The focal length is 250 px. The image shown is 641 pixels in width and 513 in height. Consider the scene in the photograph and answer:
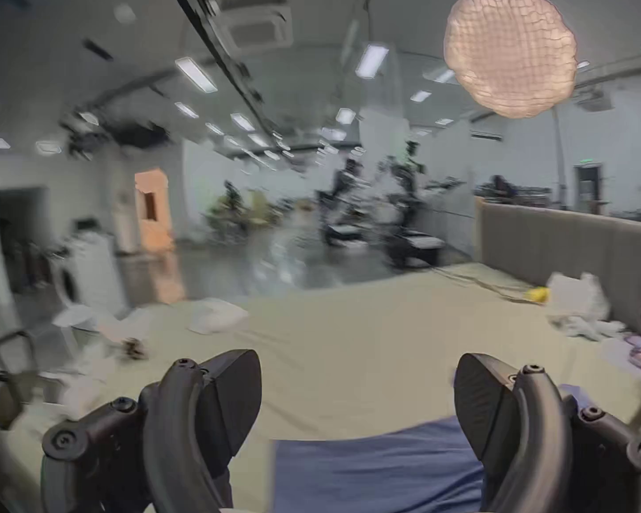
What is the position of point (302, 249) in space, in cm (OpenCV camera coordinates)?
(-33.1, -13.0, 466.4)

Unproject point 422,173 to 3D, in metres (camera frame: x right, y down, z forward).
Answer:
(1.135, -0.941, 2.560)

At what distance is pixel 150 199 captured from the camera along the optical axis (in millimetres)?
6232

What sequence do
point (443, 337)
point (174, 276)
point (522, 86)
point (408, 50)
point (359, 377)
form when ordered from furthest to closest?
1. point (408, 50)
2. point (174, 276)
3. point (522, 86)
4. point (443, 337)
5. point (359, 377)

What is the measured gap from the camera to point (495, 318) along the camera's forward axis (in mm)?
700

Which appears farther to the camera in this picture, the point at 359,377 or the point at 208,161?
the point at 208,161

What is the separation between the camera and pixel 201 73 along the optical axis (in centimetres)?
343.8

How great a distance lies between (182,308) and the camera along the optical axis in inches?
45.00

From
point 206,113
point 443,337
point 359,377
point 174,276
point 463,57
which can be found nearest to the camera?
point 359,377

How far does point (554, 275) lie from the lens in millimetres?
681

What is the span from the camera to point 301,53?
537.0 cm

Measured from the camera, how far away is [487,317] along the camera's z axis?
0.719 meters

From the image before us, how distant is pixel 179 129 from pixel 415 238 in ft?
23.748

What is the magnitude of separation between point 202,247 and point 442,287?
6.049 m

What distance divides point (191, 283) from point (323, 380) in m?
3.326

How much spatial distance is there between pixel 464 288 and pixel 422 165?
2014mm

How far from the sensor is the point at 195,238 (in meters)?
6.445

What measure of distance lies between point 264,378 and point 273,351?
5.17 inches

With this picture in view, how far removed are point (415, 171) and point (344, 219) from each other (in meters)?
2.109

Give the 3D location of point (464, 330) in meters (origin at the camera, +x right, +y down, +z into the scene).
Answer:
(0.452, 0.245, 0.691)

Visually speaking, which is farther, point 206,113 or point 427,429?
point 206,113

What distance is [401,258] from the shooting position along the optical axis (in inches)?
110.54

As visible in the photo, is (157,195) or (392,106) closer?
(392,106)
